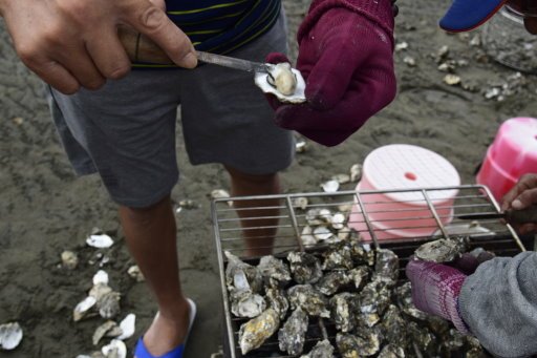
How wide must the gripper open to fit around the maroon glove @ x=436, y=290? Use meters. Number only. 0.09
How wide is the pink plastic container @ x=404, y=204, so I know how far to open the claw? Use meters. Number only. 0.27
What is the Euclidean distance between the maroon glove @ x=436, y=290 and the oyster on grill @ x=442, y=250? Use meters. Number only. 0.11
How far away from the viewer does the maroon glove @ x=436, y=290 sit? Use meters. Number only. 1.31
